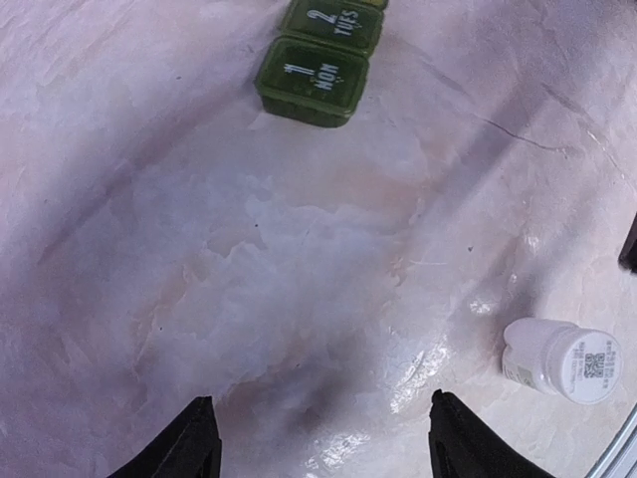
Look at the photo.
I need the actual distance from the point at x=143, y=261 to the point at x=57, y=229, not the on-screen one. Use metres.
approx. 0.053 m

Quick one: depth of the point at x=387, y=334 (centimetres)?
approx. 13.8 cm

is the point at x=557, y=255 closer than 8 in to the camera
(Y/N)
Y

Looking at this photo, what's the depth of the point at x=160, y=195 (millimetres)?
approx. 140 mm

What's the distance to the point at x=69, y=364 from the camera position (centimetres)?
approx. 12.9 cm

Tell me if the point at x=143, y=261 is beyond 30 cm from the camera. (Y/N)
N

